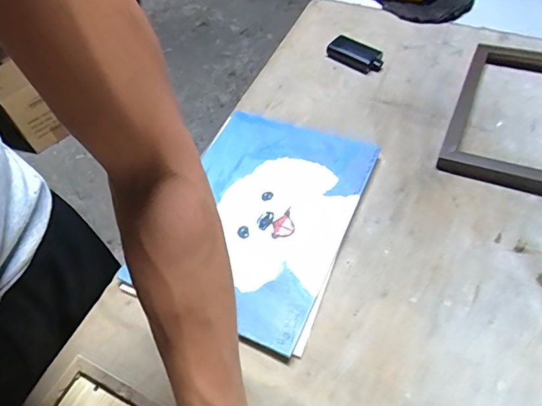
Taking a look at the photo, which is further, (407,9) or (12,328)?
(407,9)

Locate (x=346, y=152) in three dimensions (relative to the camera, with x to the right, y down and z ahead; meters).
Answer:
(0.104, -0.071, 0.590)

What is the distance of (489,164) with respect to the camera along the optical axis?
54.5cm

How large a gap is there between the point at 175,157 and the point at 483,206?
421 millimetres

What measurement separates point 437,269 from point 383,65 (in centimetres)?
36.8

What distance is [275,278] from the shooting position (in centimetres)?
49.1

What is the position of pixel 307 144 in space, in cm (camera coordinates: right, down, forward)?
(5.2, -8.4, 60.5)

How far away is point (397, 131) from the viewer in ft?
2.009

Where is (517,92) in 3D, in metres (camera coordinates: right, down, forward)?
(0.367, -0.165, 0.634)

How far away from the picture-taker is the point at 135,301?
19.74 inches

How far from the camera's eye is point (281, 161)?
0.594 meters

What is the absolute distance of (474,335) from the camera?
0.439 meters

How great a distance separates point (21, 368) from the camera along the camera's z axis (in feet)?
1.390

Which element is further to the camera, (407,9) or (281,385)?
(407,9)

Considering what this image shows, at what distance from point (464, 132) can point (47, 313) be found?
1.893 ft

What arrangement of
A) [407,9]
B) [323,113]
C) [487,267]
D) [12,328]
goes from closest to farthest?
[12,328]
[487,267]
[323,113]
[407,9]

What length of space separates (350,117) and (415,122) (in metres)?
0.095

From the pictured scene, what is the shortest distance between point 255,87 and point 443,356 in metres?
0.490

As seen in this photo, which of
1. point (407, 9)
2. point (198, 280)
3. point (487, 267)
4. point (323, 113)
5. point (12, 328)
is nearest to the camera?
point (198, 280)

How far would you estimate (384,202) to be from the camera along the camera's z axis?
55.1cm

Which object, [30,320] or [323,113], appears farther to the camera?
[323,113]

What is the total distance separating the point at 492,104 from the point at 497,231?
0.759 feet

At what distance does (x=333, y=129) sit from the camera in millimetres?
639
